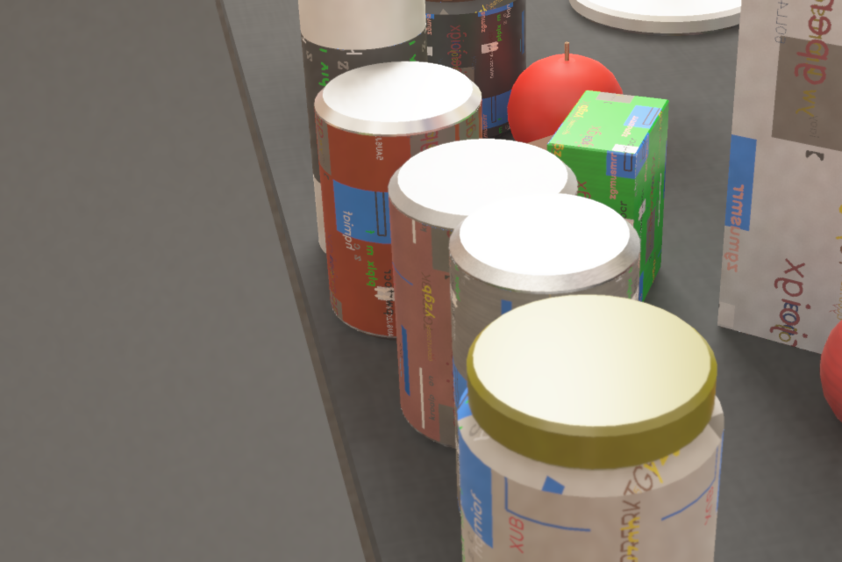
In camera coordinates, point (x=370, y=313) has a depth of 0.668 m.
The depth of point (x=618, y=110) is 0.670 m.
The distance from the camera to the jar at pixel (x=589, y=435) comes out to 0.392 m.
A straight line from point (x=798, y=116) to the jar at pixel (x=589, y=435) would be 0.264 m long.
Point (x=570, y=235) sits 0.505 m from the camera.
